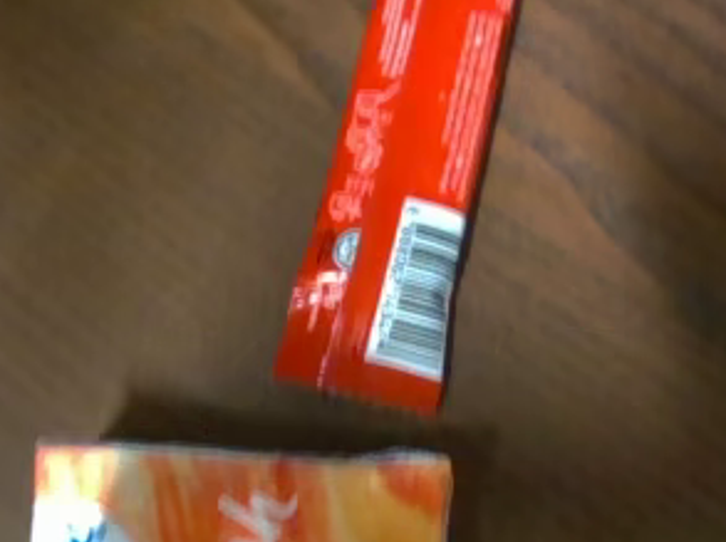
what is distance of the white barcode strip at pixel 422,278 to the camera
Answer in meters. 0.158 meters
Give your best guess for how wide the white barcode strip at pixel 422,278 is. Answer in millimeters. 13 millimeters
